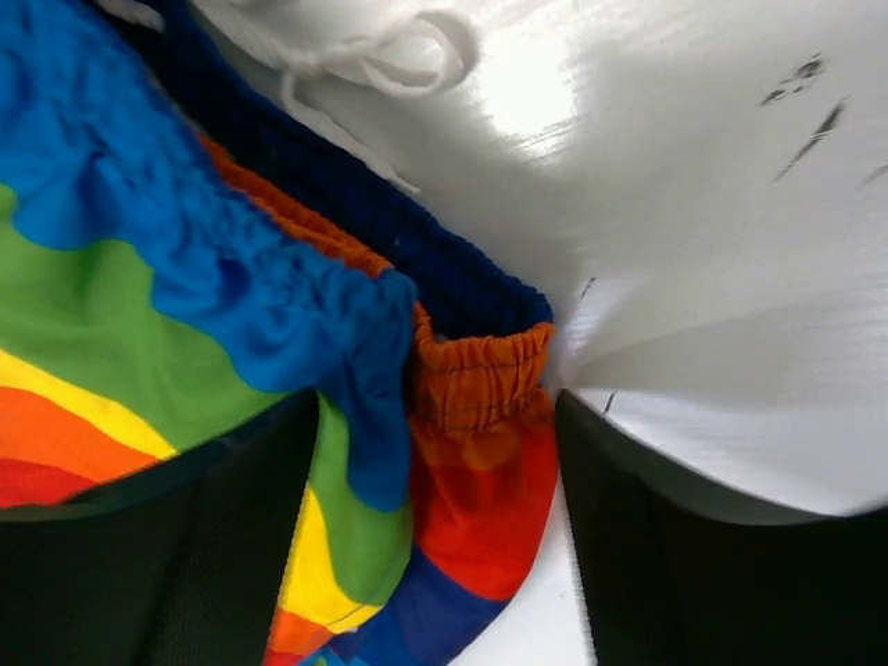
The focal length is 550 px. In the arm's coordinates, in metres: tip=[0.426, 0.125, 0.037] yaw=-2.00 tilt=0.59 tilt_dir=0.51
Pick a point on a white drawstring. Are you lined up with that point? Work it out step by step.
White drawstring: at (376, 57)
Going straight down, the gripper lands at: (435, 398)
Offset right in the image ≈ -0.025 m
Offset up in the image ≈ 0.082 m
Image right, in the arm's axes = (cos(yaw), sin(yaw)) = (cos(-2.00), sin(-2.00)) = (-0.416, -0.909)
Image up, in the arm's axes = (-sin(yaw), cos(yaw)) = (0.909, -0.416)
Move = offset right * image right + offset up * image up = -0.025 * (-0.416, -0.909) + 0.082 * (0.909, -0.416) = (0.085, -0.011) m
Target = tip + move = (0.426, 0.125) + (0.085, -0.011) = (0.511, 0.114) m
Length of the move = sqrt(0.085^2 + (-0.011)^2) = 0.086 m
Lined up (within 0.02 m)? 0.086 >= 0.02, so no
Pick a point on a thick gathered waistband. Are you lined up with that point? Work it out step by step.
Thick gathered waistband: at (479, 366)
Going straight down, the gripper lands at: (435, 398)
Offset right in the image ≈ 0.017 m
Offset up in the image ≈ 0.021 m
Image right, in the arm's axes = (cos(yaw), sin(yaw)) = (cos(-2.00), sin(-2.00)) = (-0.416, -0.909)
Image up, in the arm's axes = (-sin(yaw), cos(yaw)) = (0.909, -0.416)
Move = offset right * image right + offset up * image up = 0.017 * (-0.416, -0.909) + 0.021 * (0.909, -0.416) = (0.012, -0.024) m
Target = tip + move = (0.426, 0.125) + (0.012, -0.024) = (0.438, 0.101) m
Length of the move = sqrt(0.012^2 + (-0.024)^2) = 0.027 m
Lined up (within 0.02 m)? 0.027 >= 0.02, so no
